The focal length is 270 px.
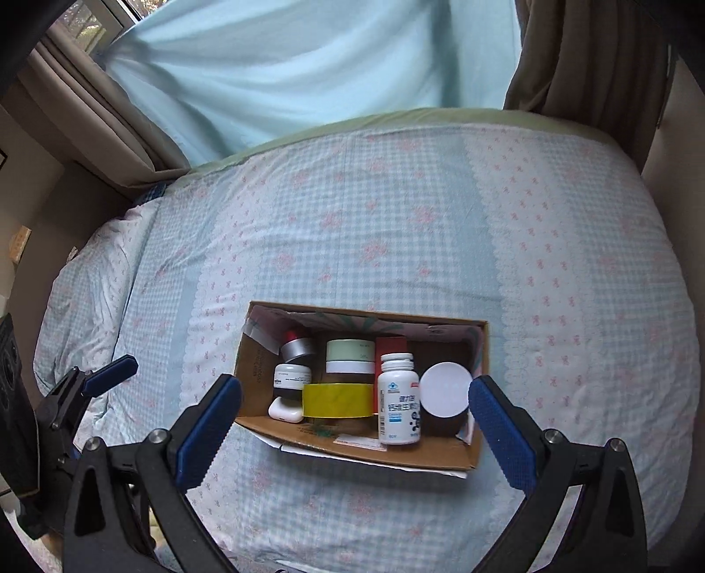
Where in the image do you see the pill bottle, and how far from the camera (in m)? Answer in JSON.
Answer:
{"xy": [398, 399], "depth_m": 0.284}

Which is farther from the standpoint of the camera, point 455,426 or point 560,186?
point 560,186

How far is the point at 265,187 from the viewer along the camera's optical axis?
59.0 centimetres

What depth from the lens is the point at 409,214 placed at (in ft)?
1.482

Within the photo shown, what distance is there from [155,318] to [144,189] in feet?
2.039

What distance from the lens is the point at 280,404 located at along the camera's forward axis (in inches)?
14.78

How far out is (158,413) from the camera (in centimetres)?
47.3

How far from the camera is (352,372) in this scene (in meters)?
0.333

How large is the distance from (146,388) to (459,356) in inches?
27.69

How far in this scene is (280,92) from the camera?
680 millimetres

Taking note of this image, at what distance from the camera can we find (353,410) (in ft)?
0.991

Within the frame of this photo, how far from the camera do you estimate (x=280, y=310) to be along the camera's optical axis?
1.180ft

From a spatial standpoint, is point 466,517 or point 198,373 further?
point 198,373

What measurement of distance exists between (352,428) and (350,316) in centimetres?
16.6

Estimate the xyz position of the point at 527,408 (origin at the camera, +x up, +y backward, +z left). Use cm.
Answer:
(-15.1, -30.5, -24.8)

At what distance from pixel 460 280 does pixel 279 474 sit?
42.4 centimetres

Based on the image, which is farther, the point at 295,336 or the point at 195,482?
the point at 295,336

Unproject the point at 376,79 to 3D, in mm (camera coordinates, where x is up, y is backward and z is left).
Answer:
(695, -628, -72)
